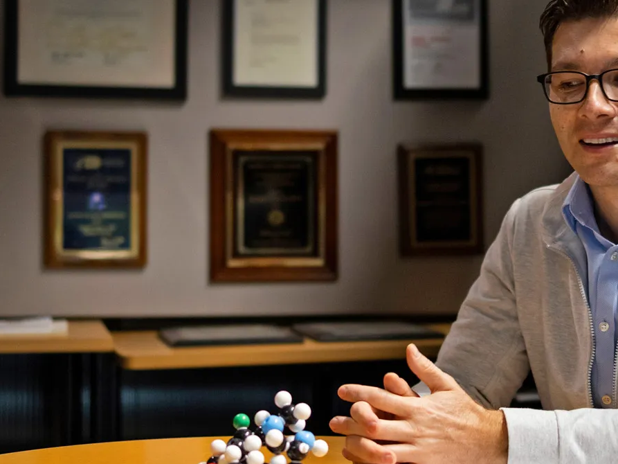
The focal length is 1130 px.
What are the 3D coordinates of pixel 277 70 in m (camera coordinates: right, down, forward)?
(-0.10, -0.50, 3.52)

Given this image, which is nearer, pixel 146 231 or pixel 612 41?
pixel 612 41

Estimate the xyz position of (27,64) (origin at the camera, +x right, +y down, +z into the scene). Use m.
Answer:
(-0.84, -0.50, 3.38)

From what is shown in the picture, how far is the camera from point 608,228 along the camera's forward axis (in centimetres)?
204

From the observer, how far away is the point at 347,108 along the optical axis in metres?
3.57

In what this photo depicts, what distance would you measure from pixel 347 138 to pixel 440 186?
0.34 metres

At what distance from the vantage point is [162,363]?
2.90 metres

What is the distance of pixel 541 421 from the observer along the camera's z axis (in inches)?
61.7

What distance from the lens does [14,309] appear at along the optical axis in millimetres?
3388

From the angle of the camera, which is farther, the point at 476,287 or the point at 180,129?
the point at 180,129

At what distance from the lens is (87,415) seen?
3244 mm

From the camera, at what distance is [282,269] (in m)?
3.52

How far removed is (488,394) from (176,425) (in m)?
1.58

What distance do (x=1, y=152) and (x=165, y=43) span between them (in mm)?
590

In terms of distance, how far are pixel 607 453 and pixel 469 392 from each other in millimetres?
541

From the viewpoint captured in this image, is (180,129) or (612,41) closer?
(612,41)

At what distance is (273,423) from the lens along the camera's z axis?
1.52 metres

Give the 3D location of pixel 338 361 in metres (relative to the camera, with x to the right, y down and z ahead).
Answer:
(0.08, 0.35, 3.05)

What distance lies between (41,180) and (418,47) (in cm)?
124

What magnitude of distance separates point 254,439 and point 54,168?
2081 mm

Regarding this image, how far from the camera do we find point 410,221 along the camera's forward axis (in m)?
3.58
